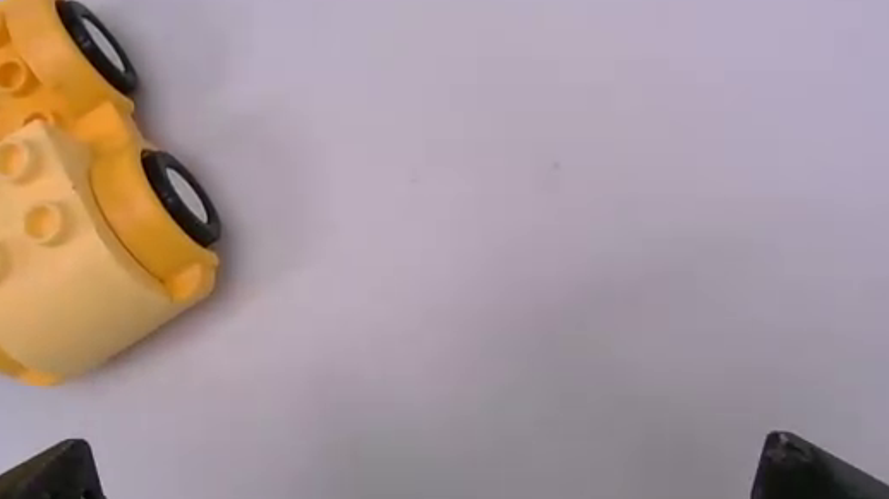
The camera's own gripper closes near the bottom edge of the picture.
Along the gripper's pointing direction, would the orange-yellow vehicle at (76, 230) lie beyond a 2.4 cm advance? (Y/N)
Y
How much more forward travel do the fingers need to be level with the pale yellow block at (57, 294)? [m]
0.05 m from the fingertips.
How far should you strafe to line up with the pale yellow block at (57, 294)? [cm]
Best guess: 8 cm to the left.
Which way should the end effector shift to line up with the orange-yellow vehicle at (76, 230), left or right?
Pretty sure it's left.
